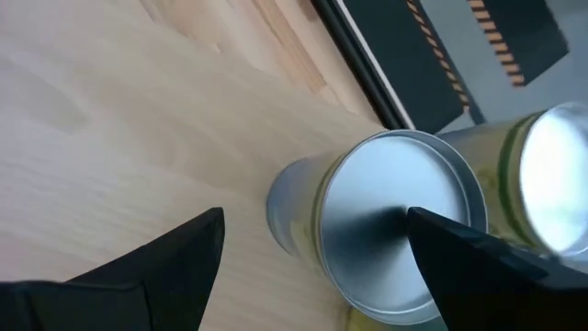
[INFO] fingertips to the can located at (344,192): Right: 1 cm, then up: 1 cm, then forward: 0 cm.
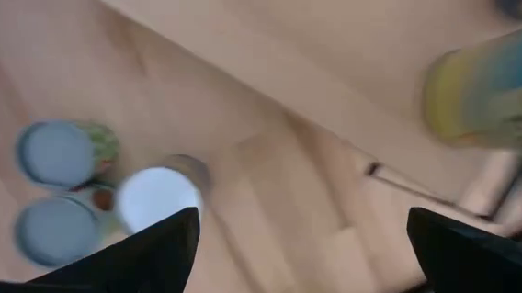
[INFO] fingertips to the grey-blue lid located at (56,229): Left: 19 cm, then down: 8 cm, then forward: 11 cm.
